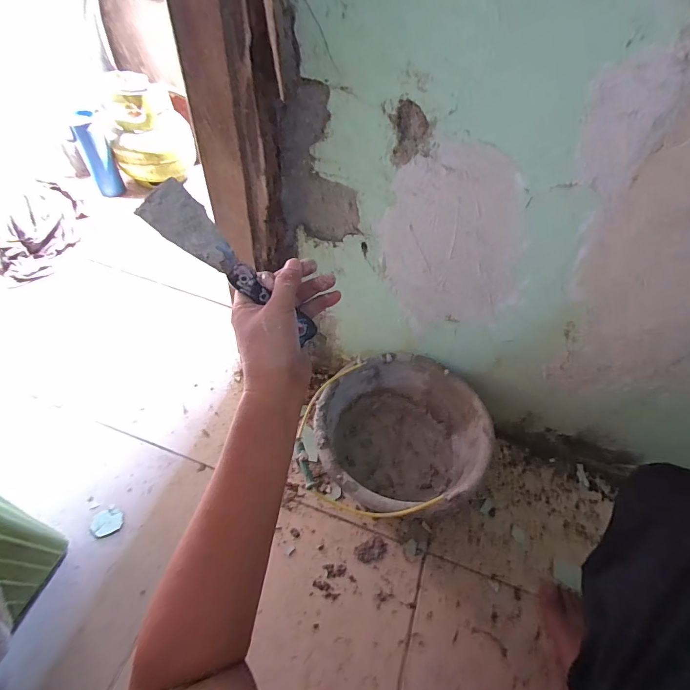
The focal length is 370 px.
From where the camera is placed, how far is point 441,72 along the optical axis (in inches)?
15.10

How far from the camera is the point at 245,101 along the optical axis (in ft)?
1.376

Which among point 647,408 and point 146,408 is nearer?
point 647,408

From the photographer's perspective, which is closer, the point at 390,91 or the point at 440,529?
the point at 390,91

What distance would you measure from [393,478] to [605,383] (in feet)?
1.345

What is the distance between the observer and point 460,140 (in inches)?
16.58

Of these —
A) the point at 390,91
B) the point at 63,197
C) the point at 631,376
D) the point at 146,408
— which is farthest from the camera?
the point at 63,197

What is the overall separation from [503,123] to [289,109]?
250 mm

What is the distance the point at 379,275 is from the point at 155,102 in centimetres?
110.5

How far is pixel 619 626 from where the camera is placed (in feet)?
1.290

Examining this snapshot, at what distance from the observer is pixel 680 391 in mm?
571

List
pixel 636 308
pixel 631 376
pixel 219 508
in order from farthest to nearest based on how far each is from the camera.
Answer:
pixel 631 376 → pixel 636 308 → pixel 219 508

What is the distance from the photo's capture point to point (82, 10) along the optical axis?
1.217 metres

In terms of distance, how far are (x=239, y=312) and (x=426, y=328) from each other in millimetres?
398

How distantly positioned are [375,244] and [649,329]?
400 millimetres

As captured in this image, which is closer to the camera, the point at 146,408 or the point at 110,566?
the point at 110,566

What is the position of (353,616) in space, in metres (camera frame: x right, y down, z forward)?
(0.015, 0.461, 0.634)

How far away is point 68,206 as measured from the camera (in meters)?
1.165

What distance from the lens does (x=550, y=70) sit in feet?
1.157

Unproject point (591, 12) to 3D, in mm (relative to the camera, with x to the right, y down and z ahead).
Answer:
(209, -282, 317)

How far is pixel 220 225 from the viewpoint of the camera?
56.6cm

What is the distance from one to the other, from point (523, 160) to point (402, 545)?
65.4 centimetres

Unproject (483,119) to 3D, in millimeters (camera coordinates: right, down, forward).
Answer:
(148, -241, 399)
